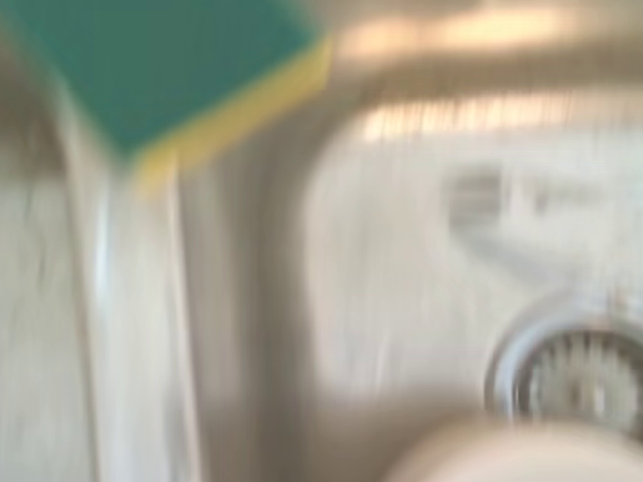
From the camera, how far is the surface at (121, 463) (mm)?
About 384 mm.
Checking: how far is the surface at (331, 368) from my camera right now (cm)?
About 40.0 cm.
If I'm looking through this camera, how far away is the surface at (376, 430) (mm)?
About 400 mm.
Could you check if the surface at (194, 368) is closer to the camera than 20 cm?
Nope.
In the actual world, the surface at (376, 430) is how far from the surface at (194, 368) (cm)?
About 10.2 cm.
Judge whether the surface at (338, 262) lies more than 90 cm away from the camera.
Nope.
